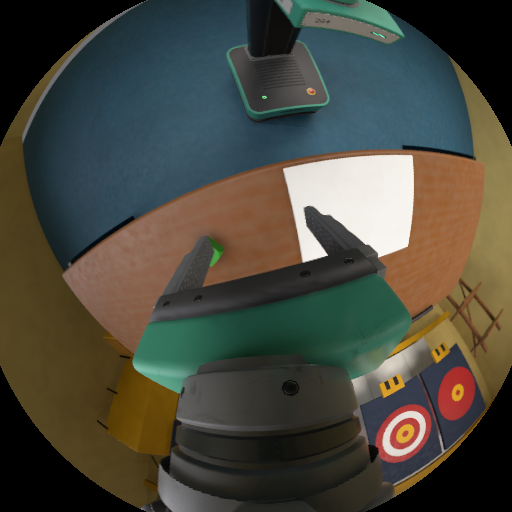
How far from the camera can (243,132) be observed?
34.38 inches

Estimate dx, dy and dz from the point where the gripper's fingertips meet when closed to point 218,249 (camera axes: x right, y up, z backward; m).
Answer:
(-0.092, -0.013, -0.217)

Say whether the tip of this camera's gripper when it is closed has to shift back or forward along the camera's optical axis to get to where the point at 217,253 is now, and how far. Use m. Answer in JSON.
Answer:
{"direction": "forward", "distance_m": 0.213}

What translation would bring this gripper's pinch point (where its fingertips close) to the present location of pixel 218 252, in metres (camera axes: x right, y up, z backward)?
(-0.090, -0.020, -0.211)

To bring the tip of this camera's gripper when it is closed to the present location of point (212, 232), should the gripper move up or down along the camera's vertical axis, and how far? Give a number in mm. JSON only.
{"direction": "up", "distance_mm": 30}

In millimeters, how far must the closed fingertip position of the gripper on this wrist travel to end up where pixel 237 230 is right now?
227

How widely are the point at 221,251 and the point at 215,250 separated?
1.8 centimetres

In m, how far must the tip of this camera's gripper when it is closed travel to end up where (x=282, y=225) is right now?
0.23

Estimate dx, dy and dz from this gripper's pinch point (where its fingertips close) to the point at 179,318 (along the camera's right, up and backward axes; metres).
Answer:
(-0.036, -0.057, 0.116)

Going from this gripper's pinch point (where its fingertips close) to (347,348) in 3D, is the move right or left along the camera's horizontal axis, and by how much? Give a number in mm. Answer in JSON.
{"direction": "right", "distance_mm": 25}

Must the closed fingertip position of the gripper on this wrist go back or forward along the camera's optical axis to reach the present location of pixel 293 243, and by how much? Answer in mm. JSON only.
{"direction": "forward", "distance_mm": 242}

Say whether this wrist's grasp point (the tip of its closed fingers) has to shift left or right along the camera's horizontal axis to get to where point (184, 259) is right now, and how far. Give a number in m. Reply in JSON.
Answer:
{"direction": "left", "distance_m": 0.067}

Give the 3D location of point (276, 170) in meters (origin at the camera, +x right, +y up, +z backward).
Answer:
(0.045, 0.186, -0.331)

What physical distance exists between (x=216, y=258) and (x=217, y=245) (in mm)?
33

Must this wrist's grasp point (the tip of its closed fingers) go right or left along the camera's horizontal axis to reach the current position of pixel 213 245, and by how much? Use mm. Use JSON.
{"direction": "left", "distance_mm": 103}

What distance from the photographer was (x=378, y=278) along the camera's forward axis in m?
0.05

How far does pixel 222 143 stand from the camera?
906 millimetres

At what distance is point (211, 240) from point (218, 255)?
42mm

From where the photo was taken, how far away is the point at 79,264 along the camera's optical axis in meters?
0.44

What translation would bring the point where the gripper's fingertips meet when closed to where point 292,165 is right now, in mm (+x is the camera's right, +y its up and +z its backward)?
(79, 170, -142)
